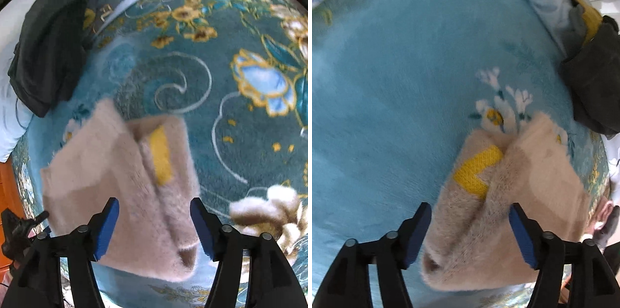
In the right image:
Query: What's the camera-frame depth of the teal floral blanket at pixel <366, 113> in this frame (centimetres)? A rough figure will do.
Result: About 8 cm from the camera.
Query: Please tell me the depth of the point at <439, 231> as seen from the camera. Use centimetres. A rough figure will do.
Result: 10 cm.
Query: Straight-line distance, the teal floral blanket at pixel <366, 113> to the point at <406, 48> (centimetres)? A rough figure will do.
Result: Estimated: 5 cm.
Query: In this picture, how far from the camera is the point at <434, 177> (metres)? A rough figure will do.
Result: The point at <434, 177> sits about 0.11 m away.
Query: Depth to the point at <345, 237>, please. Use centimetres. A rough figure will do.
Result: The camera is 8 cm from the point at <345, 237>.
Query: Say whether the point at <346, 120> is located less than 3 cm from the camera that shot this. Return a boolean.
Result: false
